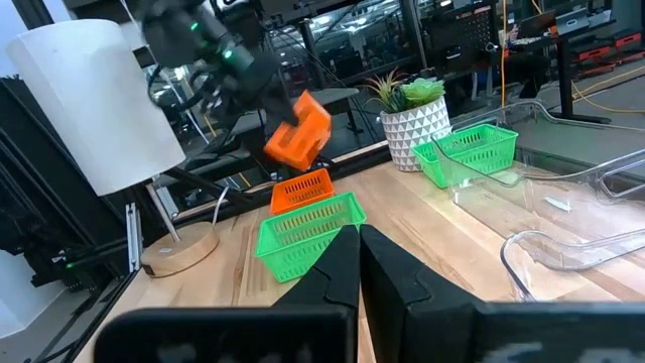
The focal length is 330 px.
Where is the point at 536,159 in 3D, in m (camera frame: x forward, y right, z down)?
(0.516, 0.327, -0.036)

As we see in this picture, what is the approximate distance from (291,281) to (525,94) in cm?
392.7

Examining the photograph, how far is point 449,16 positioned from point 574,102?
2102mm

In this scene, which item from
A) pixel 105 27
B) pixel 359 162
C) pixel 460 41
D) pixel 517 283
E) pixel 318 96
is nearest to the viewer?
pixel 517 283

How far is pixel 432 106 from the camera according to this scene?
2.035 feet

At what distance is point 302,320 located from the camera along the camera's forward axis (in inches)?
1.36

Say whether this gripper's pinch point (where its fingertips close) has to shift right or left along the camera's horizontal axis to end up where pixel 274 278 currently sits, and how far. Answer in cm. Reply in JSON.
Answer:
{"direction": "left", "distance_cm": 8.9}

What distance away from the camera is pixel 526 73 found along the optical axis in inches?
136.11

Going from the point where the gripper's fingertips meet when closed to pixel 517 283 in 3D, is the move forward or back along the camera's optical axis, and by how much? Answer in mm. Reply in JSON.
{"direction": "forward", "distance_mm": 192}

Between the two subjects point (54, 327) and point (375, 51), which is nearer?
point (54, 327)

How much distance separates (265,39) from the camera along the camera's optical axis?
1.466 feet

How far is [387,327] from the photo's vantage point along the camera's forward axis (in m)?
0.073

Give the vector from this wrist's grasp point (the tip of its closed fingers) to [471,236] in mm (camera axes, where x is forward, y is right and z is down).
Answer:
(299, 165, 49)

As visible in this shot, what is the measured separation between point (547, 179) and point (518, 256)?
0.184 m

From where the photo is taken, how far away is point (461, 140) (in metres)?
0.588

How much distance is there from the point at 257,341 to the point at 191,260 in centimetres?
61.4

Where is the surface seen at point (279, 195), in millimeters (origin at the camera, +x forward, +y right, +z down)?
(602, -93, 23)

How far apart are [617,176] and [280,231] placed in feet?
1.459

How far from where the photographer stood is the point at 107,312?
20.53 inches

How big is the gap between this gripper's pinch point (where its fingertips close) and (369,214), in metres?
0.452

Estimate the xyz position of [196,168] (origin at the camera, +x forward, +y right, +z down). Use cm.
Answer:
(113.8, -46.9, -4.8)

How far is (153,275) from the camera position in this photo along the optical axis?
0.592 m

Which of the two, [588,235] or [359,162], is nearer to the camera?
[588,235]

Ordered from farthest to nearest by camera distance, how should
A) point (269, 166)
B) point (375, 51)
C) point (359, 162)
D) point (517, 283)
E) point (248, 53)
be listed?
1. point (375, 51)
2. point (269, 166)
3. point (359, 162)
4. point (248, 53)
5. point (517, 283)

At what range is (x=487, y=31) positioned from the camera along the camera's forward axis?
7.750 feet

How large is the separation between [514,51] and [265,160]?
2.501 metres

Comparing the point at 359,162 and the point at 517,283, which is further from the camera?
the point at 359,162
